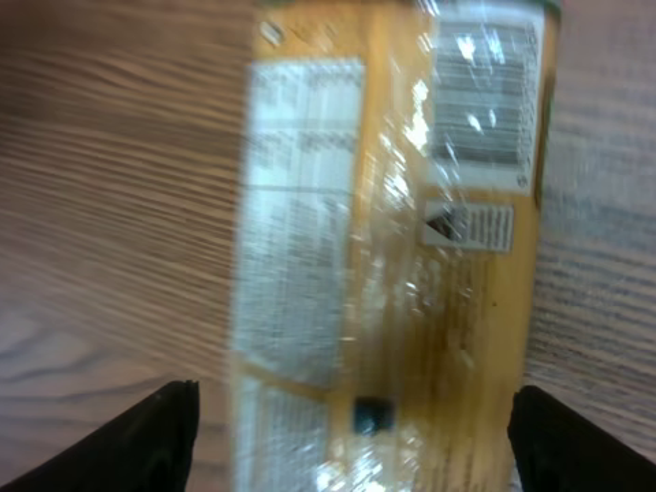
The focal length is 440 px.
- How far back from the lens is the spot at pixel (127, 345)?
- 17.4 cm
- How far away does the spot at pixel (427, 197) sit from the point where this was shot?
- 10.3 cm
- Is the spot at pixel (610, 62) less than 20 cm from the camera?
- yes
- Depth reading at the spot at pixel (376, 398)?
- 10.6 cm
- Estimate depth: the spot at pixel (397, 152).
- 10.5 cm
- Estimate the camera's range to the spot at pixel (532, 261).
- 10.8 cm
- Guess how far the spot at pixel (353, 67) is from the lens.
- 10.9 cm
- How much distance lies between the spot at pixel (427, 197) and the spot at pixel (127, 345), point to point?
- 13.2 cm
